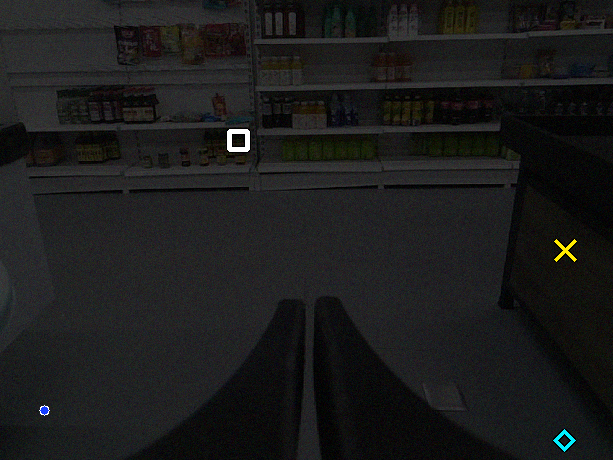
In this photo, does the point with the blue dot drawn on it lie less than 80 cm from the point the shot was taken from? no
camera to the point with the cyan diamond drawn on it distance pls 127 cm
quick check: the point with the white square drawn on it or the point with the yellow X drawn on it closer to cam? the point with the yellow X drawn on it
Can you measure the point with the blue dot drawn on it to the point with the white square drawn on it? 239 cm
